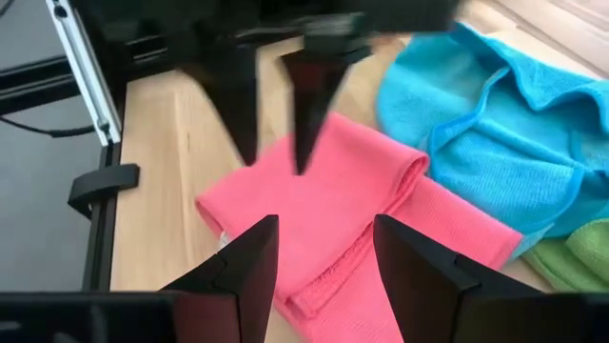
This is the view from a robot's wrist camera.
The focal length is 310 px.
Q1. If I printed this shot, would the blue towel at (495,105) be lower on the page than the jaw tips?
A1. no

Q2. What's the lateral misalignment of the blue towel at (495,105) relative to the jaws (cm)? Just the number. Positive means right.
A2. 16.3

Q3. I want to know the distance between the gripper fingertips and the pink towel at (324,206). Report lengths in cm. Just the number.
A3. 11.1

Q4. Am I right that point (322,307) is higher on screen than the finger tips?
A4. no

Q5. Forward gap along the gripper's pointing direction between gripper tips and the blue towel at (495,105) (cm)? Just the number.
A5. 18.3

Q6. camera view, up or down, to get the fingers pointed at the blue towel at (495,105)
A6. up

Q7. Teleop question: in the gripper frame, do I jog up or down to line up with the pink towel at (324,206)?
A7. down

